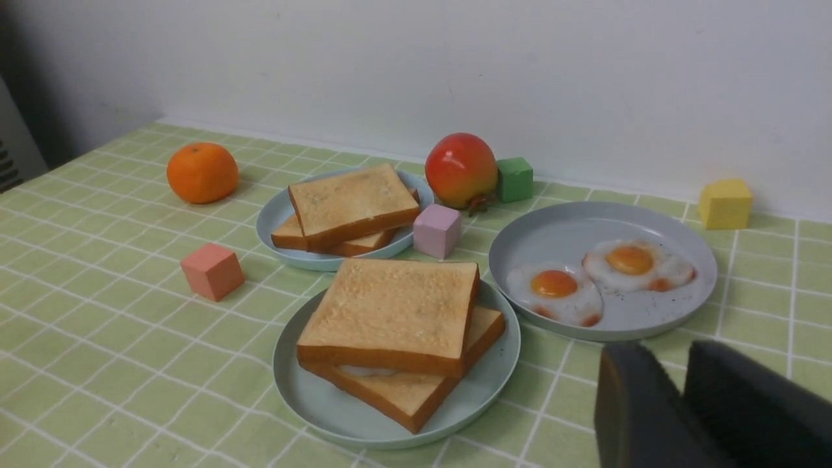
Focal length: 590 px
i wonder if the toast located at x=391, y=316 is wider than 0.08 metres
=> Yes.
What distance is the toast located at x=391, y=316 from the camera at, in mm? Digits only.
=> 436
